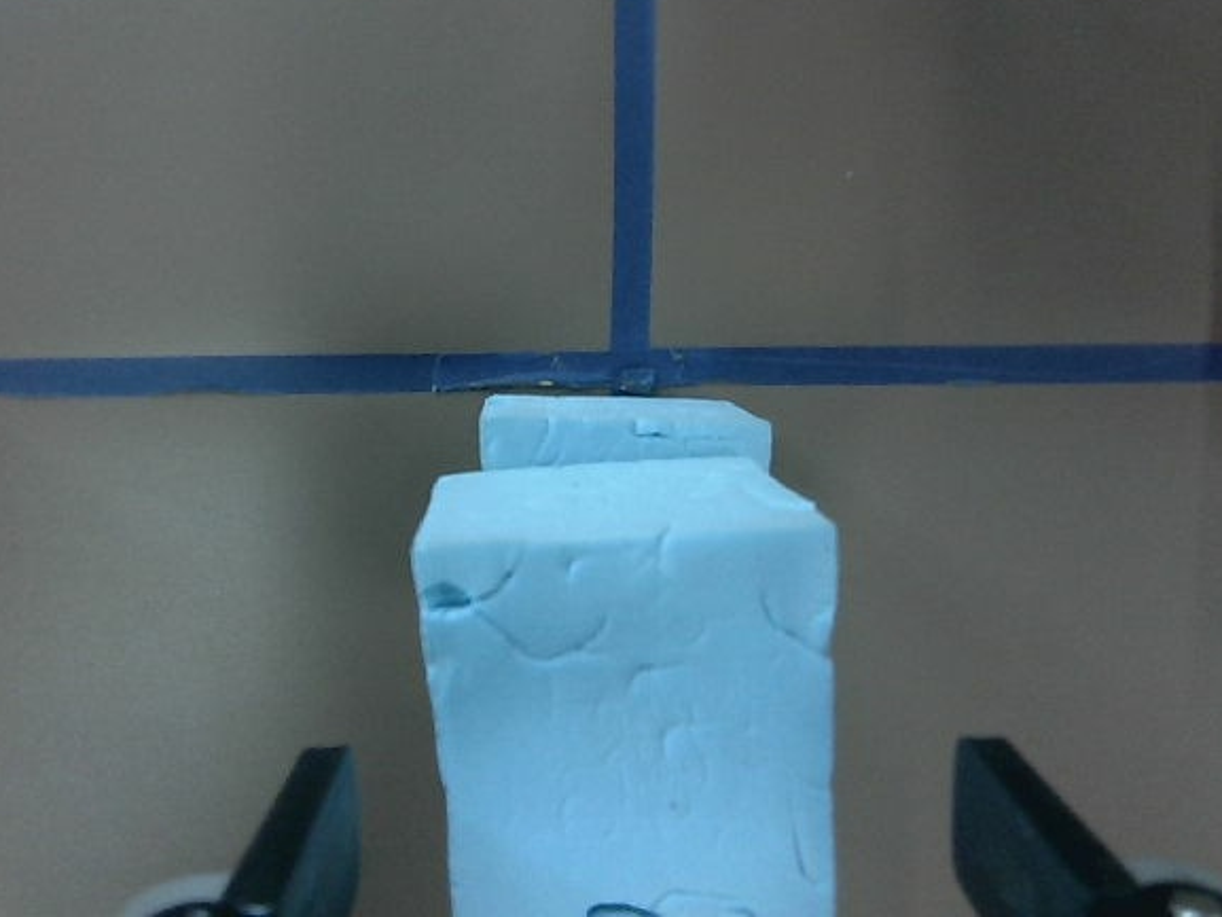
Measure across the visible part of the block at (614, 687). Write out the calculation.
Real size ≈ 7.0 cm
Edges: (430, 687), (831, 687)
Apparent size = 831 - 430 = 401 px
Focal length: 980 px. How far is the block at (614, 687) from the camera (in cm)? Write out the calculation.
Depth = focal length * real size / apparent size = 980 * 7.0 / 401 = 17.1 cm
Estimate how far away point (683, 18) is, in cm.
24.9
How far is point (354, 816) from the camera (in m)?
0.148
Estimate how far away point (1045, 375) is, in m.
0.260
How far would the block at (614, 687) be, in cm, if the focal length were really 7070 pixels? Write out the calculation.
Depth = focal length * real size / apparent size = 7070 * 7.0 / 401 = 123.4 cm
